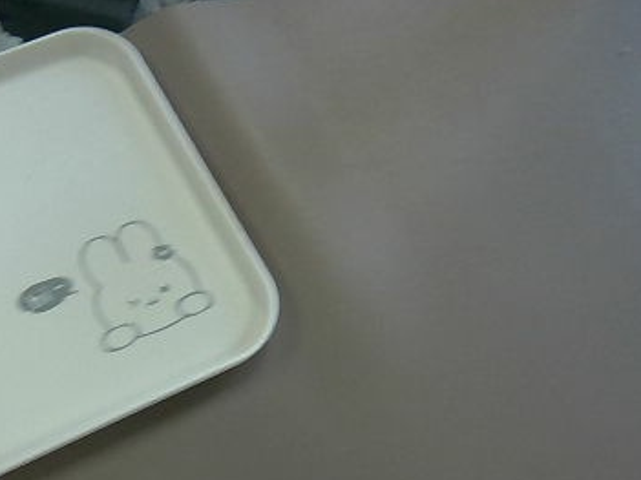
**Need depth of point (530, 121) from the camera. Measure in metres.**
About 0.496 metres.

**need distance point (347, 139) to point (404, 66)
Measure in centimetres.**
About 6.1 centimetres.

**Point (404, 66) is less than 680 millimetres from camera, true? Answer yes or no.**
Yes.

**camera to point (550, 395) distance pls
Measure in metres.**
About 0.422 metres.

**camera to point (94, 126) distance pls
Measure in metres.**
About 0.470 metres.

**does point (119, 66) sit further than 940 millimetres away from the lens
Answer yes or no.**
No.

